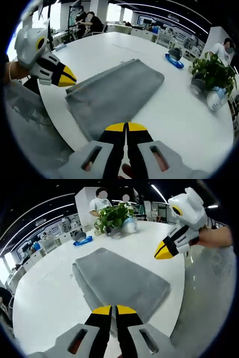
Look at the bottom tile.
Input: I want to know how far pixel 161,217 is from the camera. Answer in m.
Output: 4.669 meters.
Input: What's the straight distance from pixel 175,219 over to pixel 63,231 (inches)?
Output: 287.1 inches.
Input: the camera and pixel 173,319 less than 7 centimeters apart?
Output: No.
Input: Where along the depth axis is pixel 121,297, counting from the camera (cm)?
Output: 19.2 centimeters.
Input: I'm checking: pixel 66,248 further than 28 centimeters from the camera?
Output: Yes.
